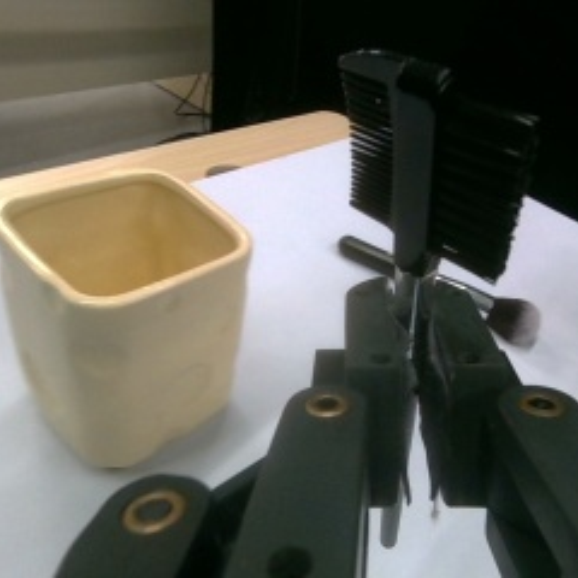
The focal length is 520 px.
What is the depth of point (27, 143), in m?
1.537
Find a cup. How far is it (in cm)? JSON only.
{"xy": [126, 309], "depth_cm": 17.9}
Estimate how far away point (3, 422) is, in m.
0.247
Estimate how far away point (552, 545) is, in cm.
5.5
